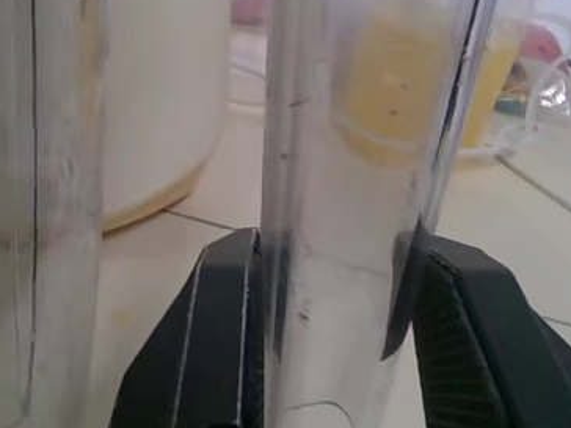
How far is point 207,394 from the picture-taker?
0.204 ft

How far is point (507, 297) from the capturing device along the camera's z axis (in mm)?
74

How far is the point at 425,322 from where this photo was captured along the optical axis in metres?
0.083

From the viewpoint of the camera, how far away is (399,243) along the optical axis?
0.267 ft

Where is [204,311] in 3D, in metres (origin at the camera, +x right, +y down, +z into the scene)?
(-0.009, 0.011, 0.072)

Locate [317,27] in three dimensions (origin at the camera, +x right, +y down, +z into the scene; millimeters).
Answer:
(3, -20, 68)

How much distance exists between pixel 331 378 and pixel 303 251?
25mm

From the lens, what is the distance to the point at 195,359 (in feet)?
0.215

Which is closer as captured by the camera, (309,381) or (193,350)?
(193,350)

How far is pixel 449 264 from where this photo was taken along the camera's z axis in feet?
0.262

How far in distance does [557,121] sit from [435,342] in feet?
1.396

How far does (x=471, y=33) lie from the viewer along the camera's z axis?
0.071 metres

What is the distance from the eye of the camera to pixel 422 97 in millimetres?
72

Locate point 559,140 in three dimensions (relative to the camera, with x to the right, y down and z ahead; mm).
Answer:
(182, -49, 431)

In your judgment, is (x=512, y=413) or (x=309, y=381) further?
(x=309, y=381)

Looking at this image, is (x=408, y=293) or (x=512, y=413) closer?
(x=512, y=413)

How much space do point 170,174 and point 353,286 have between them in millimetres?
198

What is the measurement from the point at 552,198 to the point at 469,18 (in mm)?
319

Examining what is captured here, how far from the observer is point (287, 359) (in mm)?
90
